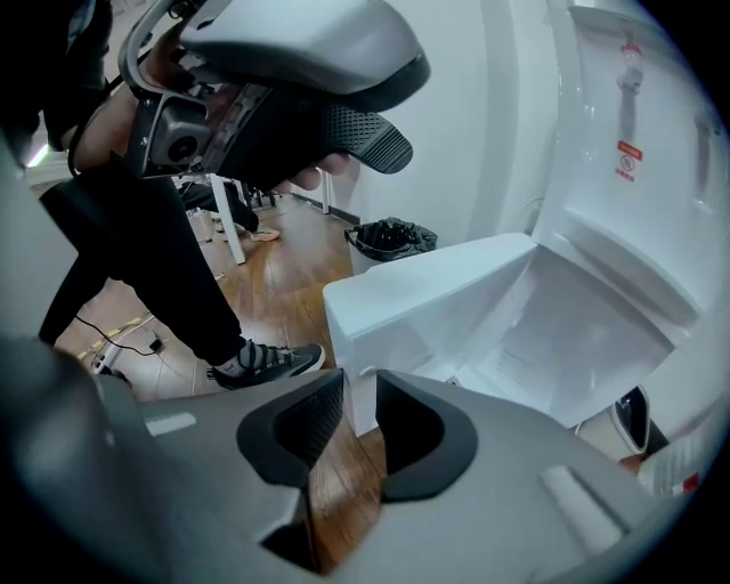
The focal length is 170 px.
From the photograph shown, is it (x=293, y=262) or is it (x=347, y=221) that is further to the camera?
(x=347, y=221)

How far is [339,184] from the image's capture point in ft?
4.800

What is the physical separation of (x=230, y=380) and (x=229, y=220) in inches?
32.63

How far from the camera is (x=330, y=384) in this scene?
0.272ft

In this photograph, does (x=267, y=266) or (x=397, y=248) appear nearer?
(x=397, y=248)

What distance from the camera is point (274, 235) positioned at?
1.178 meters

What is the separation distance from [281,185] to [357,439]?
45.5cm

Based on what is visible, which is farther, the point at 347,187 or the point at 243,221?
the point at 347,187

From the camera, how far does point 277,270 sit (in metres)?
0.825

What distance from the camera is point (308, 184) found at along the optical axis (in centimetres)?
10.2

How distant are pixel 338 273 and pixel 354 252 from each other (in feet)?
1.268

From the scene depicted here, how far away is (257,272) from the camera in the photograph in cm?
81.7

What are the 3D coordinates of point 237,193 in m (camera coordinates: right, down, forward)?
(-1.113, -0.842, 1.199)

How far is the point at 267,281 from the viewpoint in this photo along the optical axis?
0.753 m

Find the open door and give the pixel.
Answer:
(445, 301)

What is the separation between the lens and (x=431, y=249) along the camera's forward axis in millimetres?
428

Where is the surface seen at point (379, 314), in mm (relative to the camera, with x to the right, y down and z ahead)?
(8, 14, 92)

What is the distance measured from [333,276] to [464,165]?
0.652 meters
